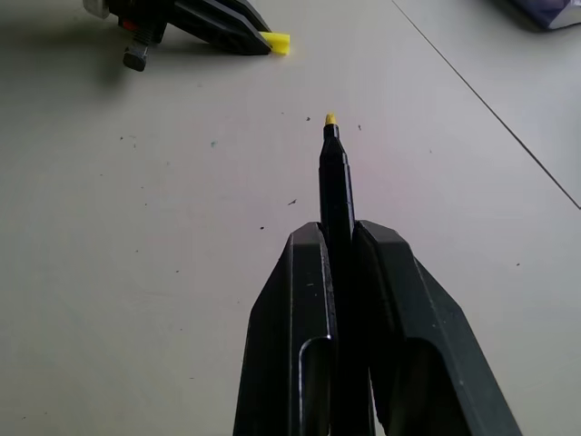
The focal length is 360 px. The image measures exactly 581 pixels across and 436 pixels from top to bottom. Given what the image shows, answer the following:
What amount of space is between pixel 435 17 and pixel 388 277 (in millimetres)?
347

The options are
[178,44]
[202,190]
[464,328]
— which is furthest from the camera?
[178,44]

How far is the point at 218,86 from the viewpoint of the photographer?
250mm

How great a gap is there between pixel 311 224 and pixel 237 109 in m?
0.168

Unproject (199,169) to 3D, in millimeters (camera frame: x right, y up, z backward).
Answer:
(-52, 29, -214)

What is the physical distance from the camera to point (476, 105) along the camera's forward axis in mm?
271

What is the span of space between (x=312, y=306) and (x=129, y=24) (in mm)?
264

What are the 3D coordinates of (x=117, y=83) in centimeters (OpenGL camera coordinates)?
(-11.5, 9.2, -24.2)

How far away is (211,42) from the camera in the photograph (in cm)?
26.0

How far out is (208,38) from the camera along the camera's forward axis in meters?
0.256

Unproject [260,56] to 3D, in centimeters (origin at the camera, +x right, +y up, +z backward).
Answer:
(-2.0, 12.2, -27.1)

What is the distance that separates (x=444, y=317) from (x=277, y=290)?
0.030m

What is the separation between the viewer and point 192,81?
0.819ft

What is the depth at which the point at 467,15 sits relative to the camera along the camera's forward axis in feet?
1.098

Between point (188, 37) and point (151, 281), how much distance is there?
19.6 cm

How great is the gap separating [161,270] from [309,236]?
121 mm

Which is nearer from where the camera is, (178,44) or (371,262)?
(371,262)

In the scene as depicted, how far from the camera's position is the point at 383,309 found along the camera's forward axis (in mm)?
63

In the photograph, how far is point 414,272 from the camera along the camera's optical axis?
0.222 feet

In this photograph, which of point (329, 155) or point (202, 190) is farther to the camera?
point (202, 190)

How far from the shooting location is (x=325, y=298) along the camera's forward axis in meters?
0.064

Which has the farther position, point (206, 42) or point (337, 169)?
point (206, 42)

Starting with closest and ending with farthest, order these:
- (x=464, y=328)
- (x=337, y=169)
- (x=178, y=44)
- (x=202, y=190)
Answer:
1. (x=464, y=328)
2. (x=337, y=169)
3. (x=202, y=190)
4. (x=178, y=44)
